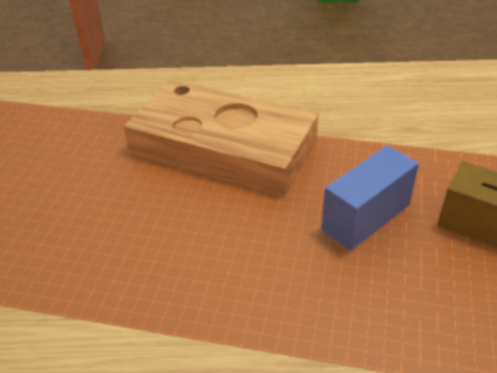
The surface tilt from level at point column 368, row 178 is 0°.
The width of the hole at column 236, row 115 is 4.8cm.
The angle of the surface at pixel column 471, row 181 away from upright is 90°.
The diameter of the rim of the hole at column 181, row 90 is 1.9cm.
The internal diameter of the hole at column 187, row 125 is 3.3cm.
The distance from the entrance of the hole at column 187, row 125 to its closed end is 0.5cm.
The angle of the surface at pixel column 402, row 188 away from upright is 0°.
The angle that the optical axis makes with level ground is 42°.
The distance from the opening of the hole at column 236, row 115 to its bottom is 0.8cm.
